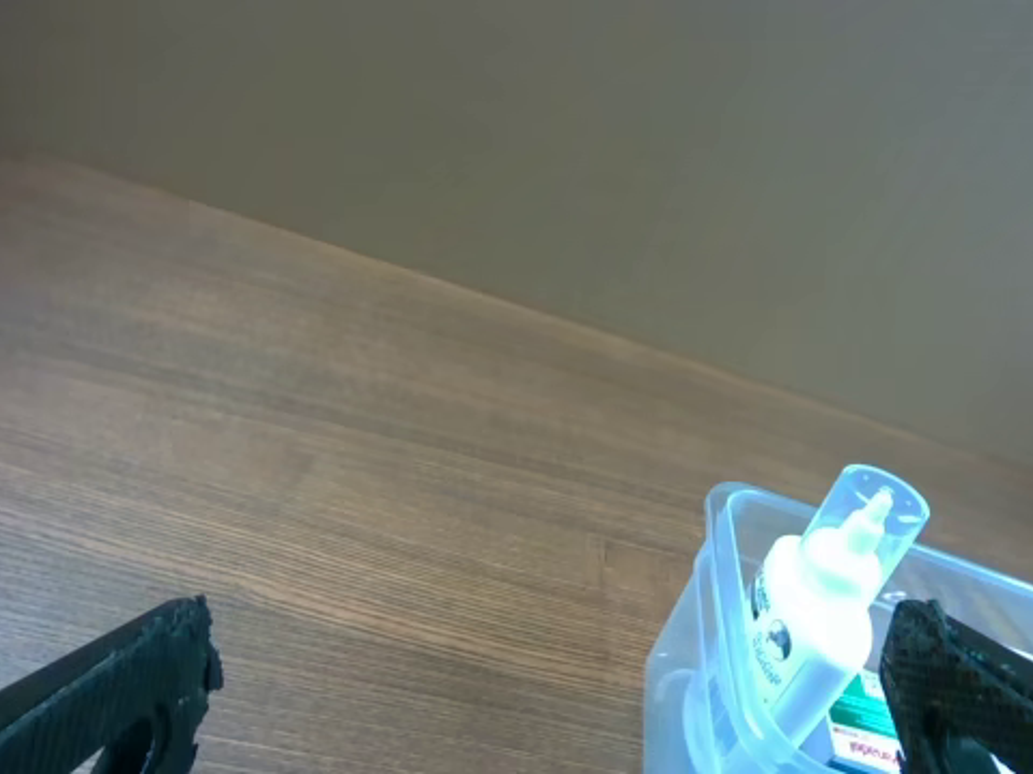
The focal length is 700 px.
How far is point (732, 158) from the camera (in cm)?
53.4
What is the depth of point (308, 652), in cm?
27.2
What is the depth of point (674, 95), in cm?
51.3
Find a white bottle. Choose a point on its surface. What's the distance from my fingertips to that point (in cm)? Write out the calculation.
Where the fingertips would meet: pixel (546, 635), depth ≈ 9.5 cm
White bottle: pixel (825, 568), depth ≈ 22.7 cm
Forward = object depth - fingertip depth = 22.7 - 9.5 = 13.2 cm
Right of the fingertips ≈ 9.0 cm
Down from the fingertips ≈ 2.5 cm
Distance = sqrt(forward^2 + right^2 + down^2) = sqrt(13.2^2 + 9.0^2 + 2.5^2) = 16.2 cm
